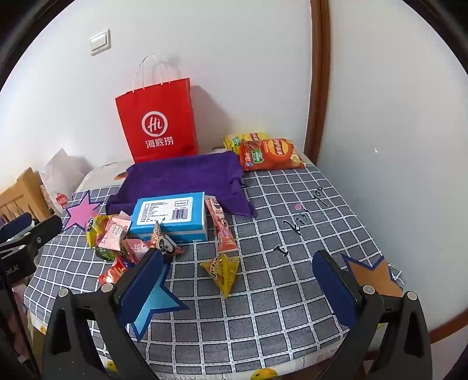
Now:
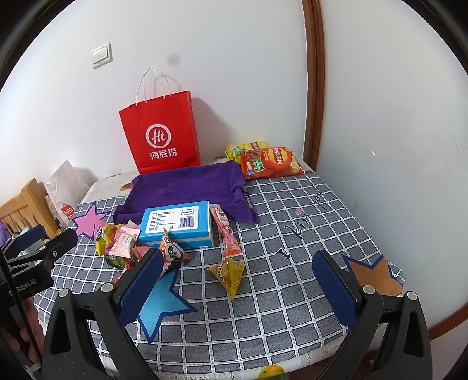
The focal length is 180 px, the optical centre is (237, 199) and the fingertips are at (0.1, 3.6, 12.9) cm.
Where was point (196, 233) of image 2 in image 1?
[189, 226]
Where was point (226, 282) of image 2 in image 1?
[219, 279]
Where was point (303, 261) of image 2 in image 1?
[302, 259]
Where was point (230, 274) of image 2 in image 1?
[224, 271]
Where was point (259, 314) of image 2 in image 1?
[253, 314]
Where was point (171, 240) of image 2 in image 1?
[163, 232]
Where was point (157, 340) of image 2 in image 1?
[146, 337]
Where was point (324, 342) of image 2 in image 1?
[320, 346]
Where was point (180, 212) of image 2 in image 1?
[174, 203]
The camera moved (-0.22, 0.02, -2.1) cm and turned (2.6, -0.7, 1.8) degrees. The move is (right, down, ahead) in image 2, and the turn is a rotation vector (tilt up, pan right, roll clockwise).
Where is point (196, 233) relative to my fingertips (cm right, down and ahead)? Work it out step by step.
In image 1: (189, 226)
Lens distortion: small
Without the rotation = (189, 226) rotated by (-2.6, 0.7, -1.8) degrees = (192, 236)
Parallax in x = 192 - 196 = -4 px, too small to triangulate
Depth by eye: about 33.2 cm
Right of the camera: about -7.9 cm
Down from the camera: about 6.5 cm
Offset = (right, down, depth) - fingertips = (-7.9, 6.5, 33.2) - (0.1, 3.6, 12.9) = (-8.0, 2.9, 20.3) cm
Between the fingers? no
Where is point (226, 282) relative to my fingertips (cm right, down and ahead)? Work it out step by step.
In image 1: (219, 279)
Lens distortion: small
Without the rotation = (219, 279) rotated by (-2.6, 0.7, -1.8) degrees = (224, 289)
Parallax in y = 289 - 282 = 7 px, too small to triangulate
Depth by eye: about 26.7 cm
Right of the camera: about -1.8 cm
Down from the camera: about 13.3 cm
Offset = (right, down, depth) - fingertips = (-1.8, 13.3, 26.7) - (0.1, 3.6, 12.9) = (-1.9, 9.7, 13.8) cm
Between the fingers? no
